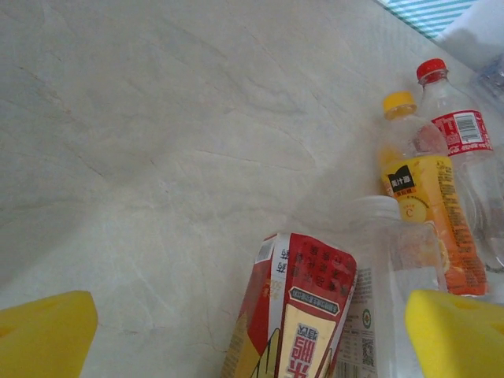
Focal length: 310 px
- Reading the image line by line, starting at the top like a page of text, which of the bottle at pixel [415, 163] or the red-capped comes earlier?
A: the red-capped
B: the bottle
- A
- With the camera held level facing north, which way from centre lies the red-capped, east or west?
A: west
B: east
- B
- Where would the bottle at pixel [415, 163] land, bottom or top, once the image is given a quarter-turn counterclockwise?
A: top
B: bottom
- A
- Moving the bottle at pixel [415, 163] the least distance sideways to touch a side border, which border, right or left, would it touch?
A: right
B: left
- A
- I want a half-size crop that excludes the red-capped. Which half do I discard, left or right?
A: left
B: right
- B
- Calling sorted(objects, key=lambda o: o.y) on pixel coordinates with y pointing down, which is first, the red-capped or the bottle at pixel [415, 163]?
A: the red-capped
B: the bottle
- A
